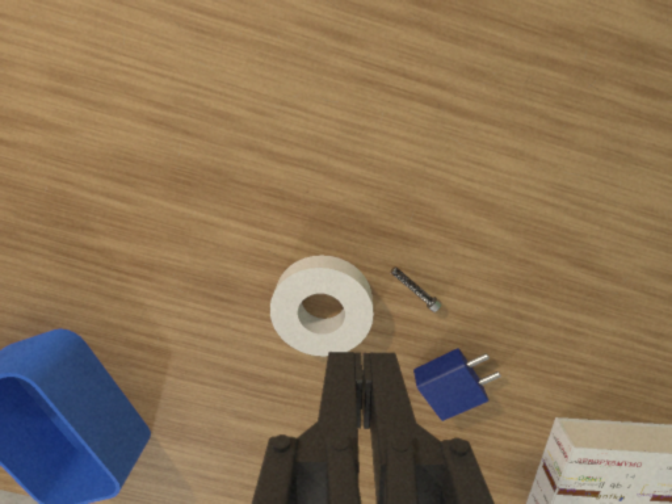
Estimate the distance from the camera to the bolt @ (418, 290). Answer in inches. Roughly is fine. 11 in
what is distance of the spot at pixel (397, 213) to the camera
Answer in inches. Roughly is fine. 10 in
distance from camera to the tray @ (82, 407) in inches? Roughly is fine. 11 in
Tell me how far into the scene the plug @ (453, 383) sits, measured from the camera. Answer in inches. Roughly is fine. 11 in
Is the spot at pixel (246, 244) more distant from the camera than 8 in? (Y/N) Y
